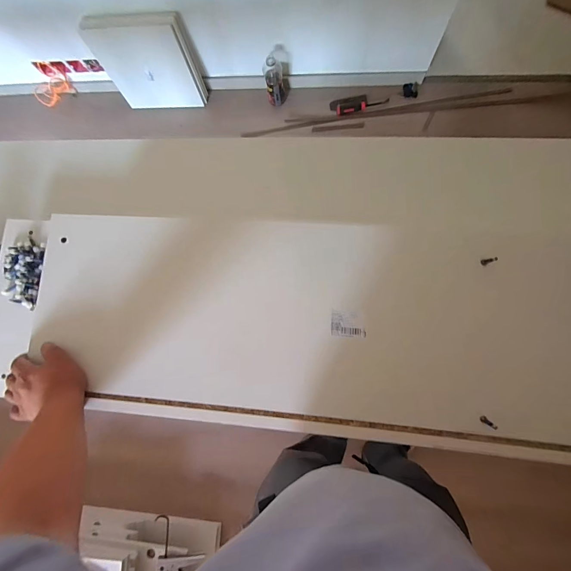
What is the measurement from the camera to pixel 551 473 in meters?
0.81

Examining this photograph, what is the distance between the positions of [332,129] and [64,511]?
1.72 m

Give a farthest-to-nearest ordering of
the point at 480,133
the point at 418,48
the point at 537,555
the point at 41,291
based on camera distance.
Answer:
the point at 480,133
the point at 418,48
the point at 537,555
the point at 41,291

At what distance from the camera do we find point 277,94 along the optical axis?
1584mm

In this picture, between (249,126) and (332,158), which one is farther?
(249,126)

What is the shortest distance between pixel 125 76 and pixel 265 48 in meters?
0.73

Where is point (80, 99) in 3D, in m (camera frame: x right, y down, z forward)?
(-1.240, -1.125, 1.853)

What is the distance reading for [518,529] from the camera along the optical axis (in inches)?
34.25

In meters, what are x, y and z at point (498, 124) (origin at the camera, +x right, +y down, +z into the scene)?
(1.353, -1.022, 1.943)

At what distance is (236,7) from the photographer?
1.46m

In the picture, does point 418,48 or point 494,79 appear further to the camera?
point 494,79

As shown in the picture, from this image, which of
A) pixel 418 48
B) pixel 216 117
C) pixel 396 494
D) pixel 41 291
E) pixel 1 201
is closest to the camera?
pixel 396 494

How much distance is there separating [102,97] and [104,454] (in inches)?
76.40

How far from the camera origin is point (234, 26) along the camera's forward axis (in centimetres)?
151.6

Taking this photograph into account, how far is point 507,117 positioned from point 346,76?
3.602ft

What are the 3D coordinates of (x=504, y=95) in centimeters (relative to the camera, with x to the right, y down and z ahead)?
(129.1, -112.1, 180.3)

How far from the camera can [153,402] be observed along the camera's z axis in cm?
52.3

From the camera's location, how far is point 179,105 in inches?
66.27

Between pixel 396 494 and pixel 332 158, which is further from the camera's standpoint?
pixel 332 158

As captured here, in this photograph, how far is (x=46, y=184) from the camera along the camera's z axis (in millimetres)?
708

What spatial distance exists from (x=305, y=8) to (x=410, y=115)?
2.319 feet

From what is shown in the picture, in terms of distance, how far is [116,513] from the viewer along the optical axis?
1.34m

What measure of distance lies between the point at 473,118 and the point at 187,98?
5.840 ft
